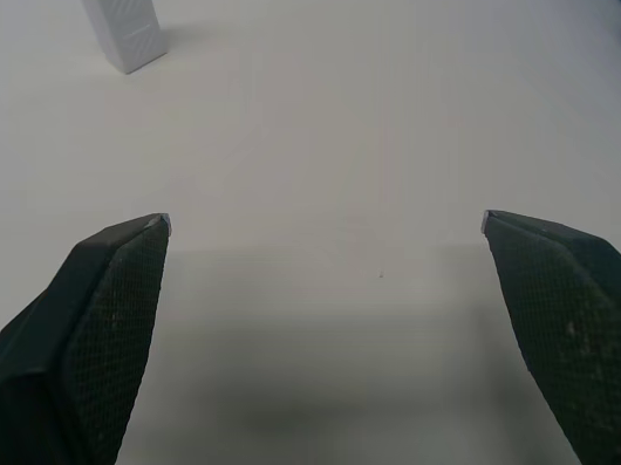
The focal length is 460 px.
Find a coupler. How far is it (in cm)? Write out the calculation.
Position in the image: (122, 14)
Edges: (91, 25), (153, 2)
Size in pixels = √((153 - 91)² + (25 - 2)²) = 66 px
Actual size ≈ 2.5 cm
Distance from the camera = focal length × actual size / size in pixels = 460 × 2.5 / 66 = 17.4 cm
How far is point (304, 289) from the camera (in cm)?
11.6
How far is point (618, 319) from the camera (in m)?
0.061
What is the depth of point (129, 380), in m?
0.074
